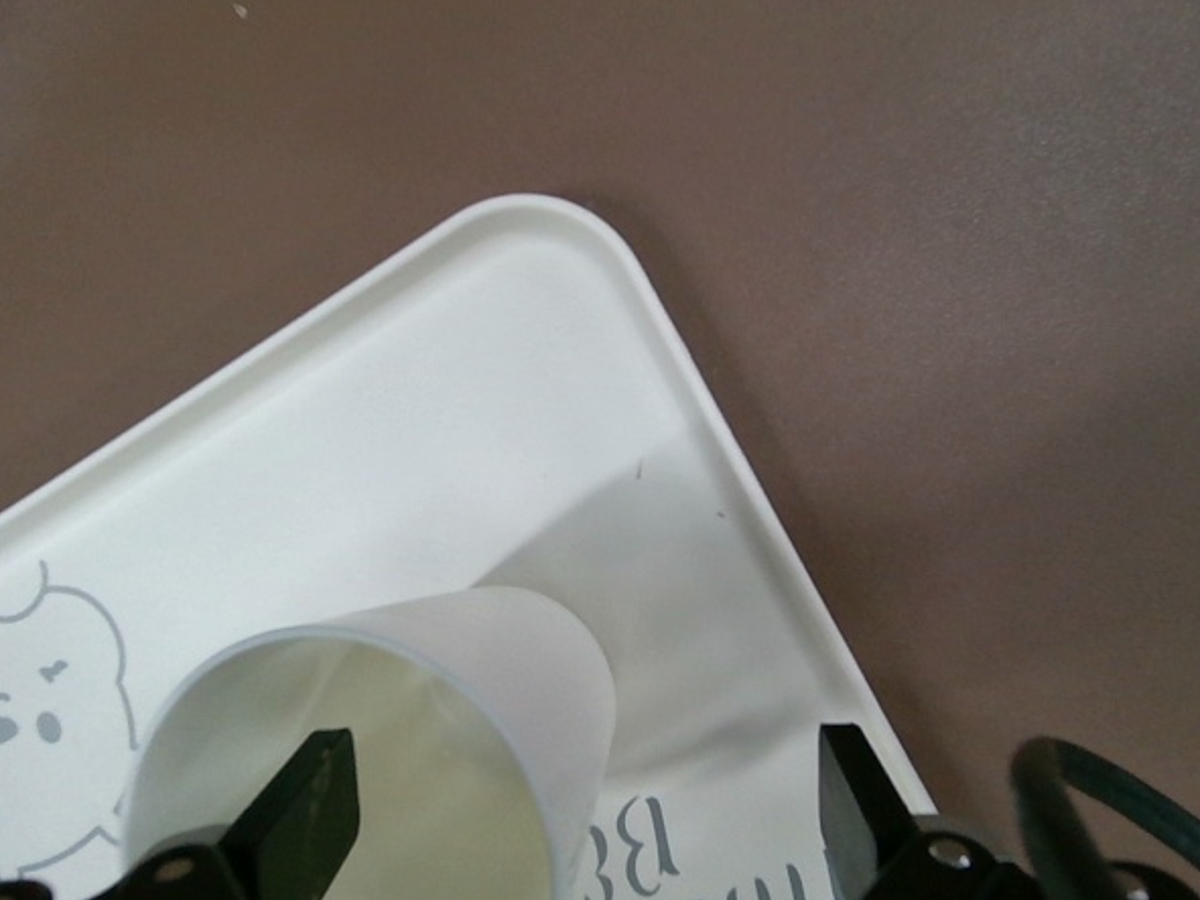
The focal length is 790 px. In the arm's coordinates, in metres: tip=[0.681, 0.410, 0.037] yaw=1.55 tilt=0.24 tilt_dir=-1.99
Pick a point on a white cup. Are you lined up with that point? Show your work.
White cup: pixel (474, 693)
Spot straight below the gripper: (586, 738)
Gap right in the picture ≈ -0.008 m
Gap up in the picture ≈ 0.021 m
Picture right, in the arm's axes = (cos(yaw), sin(yaw)) = (cos(1.55), sin(1.55)) = (0.021, 1.000)
Picture up, in the arm's axes = (-sin(yaw), cos(yaw)) = (-1.000, 0.021)
Move = gap right * picture right + gap up * picture up = -0.008 * (0.021, 1.000) + 0.021 * (-1.000, 0.021) = (-0.021, -0.008) m
Target = tip + move = (0.681, 0.410) + (-0.021, -0.008) = (0.660, 0.402) m
Distance to move = sqrt((-0.021)^2 + (-0.008)^2) = 0.022 m
Lined up (within 0.02 m)? 0.022 >= 0.02, so no
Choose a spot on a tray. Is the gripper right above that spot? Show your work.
Tray: pixel (492, 413)
Spot straight below the gripper: (586, 738)
Gap right in the picture ≈ -0.033 m
Gap up in the picture ≈ 0.069 m
Picture right, in the arm's axes = (cos(yaw), sin(yaw)) = (cos(1.55), sin(1.55)) = (0.021, 1.000)
Picture up, in the arm's axes = (-sin(yaw), cos(yaw)) = (-1.000, 0.021)
Move = gap right * picture right + gap up * picture up = -0.033 * (0.021, 1.000) + 0.069 * (-1.000, 0.021) = (-0.070, -0.032) m
Target = tip + move = (0.681, 0.410) + (-0.070, -0.032) = (0.611, 0.378) m
Distance to move = sqrt((-0.070)^2 + (-0.032)^2) = 0.077 m
Lined up (within 0.02 m)? 0.077 >= 0.02, so no
